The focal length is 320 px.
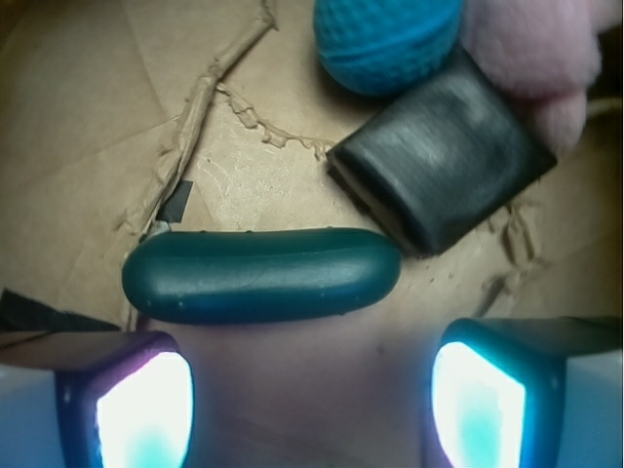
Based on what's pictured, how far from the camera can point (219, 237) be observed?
8.6 centimetres

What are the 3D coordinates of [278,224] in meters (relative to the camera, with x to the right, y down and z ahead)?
(-0.006, -0.004, 0.103)

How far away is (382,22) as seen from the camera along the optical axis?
0.076m

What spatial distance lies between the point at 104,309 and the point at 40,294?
0.022m

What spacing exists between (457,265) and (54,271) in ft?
0.419

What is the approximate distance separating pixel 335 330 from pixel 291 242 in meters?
0.035

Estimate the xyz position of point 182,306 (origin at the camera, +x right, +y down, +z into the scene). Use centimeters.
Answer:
(-2.8, 1.7, 7.9)

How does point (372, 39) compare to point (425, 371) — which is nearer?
point (372, 39)

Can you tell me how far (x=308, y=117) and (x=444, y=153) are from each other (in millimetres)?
45

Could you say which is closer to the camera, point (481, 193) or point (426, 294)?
point (481, 193)

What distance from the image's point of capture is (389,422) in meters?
0.098

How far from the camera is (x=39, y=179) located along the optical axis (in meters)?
0.099

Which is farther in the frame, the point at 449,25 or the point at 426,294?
the point at 426,294

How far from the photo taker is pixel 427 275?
0.102m

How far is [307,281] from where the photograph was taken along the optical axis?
8.0cm

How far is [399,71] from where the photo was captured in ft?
0.273

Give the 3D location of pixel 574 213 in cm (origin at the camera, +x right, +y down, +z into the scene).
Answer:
(9.3, -0.9, 10.1)

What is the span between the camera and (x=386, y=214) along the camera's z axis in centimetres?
9.0

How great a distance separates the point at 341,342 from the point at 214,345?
39 millimetres

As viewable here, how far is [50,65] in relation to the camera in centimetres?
10.3

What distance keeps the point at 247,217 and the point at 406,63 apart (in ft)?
0.205
